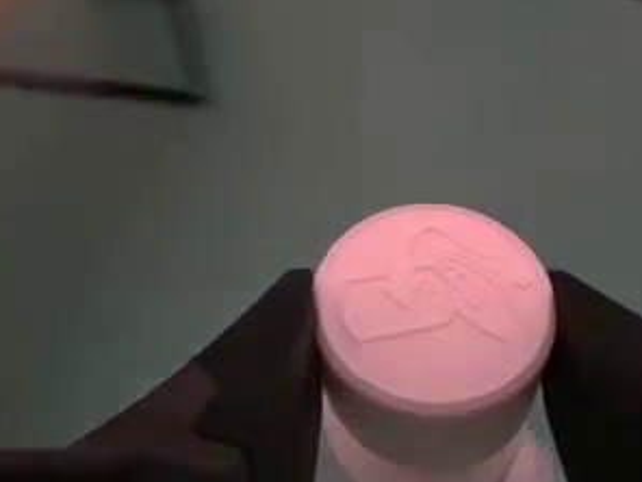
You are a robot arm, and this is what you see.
(1) Jaw opening for the white cap at (432, 283)? [inches] Return JSON.
Solution: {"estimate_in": 1.1}
(2) Range to the white cap at (432, 283)? [inches] Return JSON.
Solution: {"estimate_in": 3.5}
